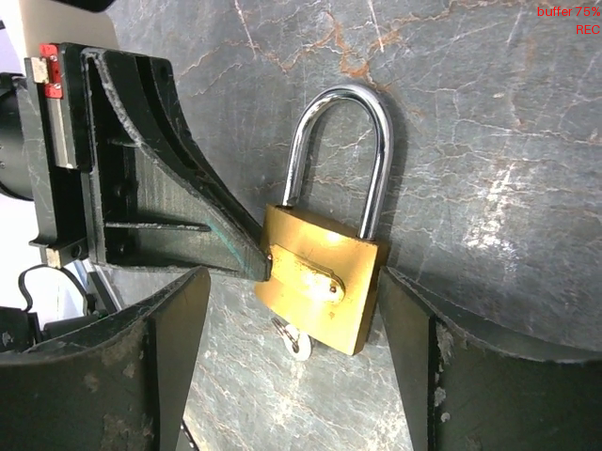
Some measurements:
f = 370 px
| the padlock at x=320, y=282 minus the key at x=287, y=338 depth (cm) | -4 |
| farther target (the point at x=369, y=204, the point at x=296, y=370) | point at x=296, y=370 |
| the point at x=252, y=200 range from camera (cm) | 22 |
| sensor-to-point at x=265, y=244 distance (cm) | 18 |
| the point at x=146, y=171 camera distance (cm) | 17 |
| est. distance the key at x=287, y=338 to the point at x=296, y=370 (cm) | 2 |
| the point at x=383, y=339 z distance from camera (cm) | 16 |
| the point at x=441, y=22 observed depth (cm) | 13 |
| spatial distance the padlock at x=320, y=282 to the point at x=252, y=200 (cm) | 8 |
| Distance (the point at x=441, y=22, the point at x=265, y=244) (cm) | 12 |
